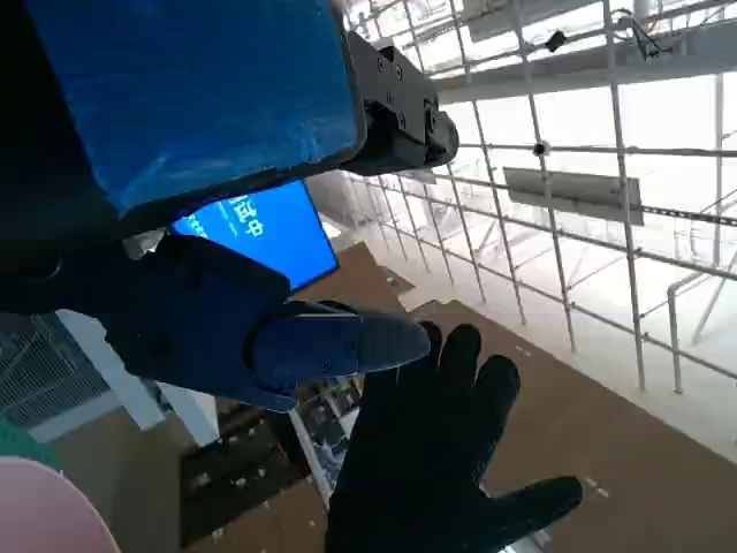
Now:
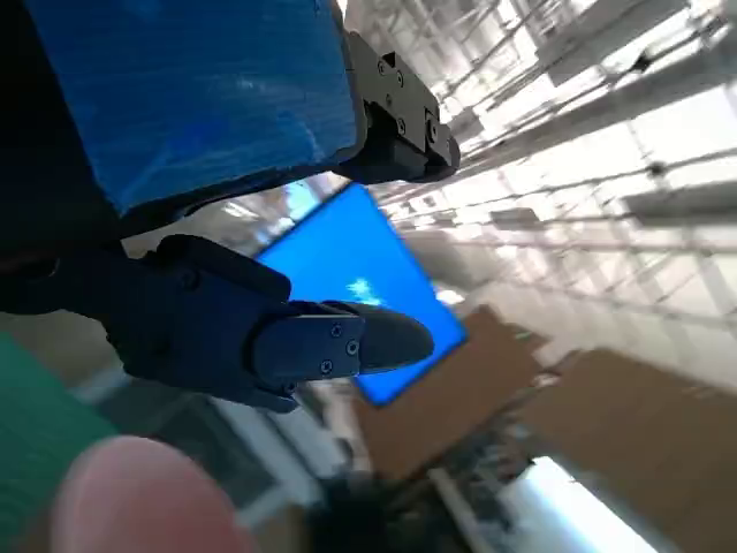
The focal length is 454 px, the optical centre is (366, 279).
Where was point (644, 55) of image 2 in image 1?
[558, 35]
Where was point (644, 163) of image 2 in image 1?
[535, 139]
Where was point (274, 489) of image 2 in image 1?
[106, 395]
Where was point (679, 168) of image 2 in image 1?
[560, 152]
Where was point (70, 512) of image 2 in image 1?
out of view
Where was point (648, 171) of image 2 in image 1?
[534, 148]
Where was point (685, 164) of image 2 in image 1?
[565, 149]
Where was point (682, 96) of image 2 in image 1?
[579, 85]
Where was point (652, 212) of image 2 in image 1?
[525, 188]
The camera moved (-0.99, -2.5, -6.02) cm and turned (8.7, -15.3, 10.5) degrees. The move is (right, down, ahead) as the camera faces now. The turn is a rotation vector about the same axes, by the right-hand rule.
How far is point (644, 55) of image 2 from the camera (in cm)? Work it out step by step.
Match in image 1: (558, 35)
Lens distortion: small
With the camera's turn undone = (558, 35) rotated by (-8.7, 15.3, -10.5) degrees = (651, 46)
Parallax in y = 46 - 55 = -9 px, too small to triangulate
Depth ≈ 247.8 cm
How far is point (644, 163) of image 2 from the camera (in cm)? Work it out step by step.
Match in image 1: (535, 139)
Lens distortion: small
With the camera's turn undone = (535, 139) rotated by (-8.7, 15.3, -10.5) degrees = (653, 155)
Parallax in x = 653 - 644 = 9 px, too small to triangulate
Depth ≈ 295.2 cm
